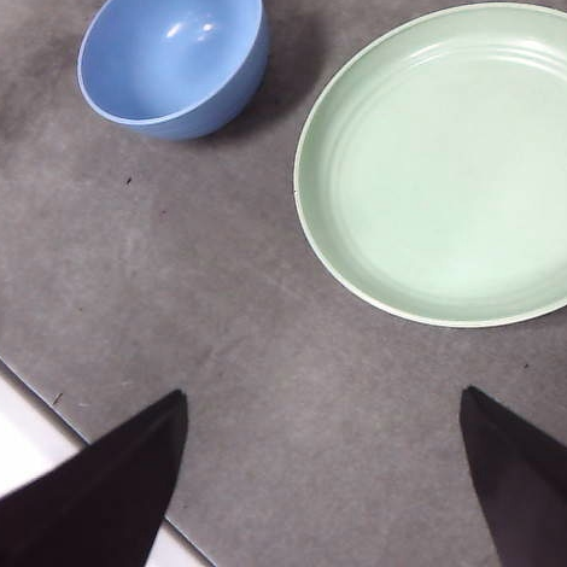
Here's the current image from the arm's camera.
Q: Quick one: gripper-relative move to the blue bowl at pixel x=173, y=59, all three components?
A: left 11.4 cm, then up 7.5 cm, then forward 34.3 cm
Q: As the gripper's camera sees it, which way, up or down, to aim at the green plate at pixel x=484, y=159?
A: up
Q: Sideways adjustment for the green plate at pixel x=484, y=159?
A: right 9.5 cm
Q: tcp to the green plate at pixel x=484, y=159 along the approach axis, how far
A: 22.0 cm
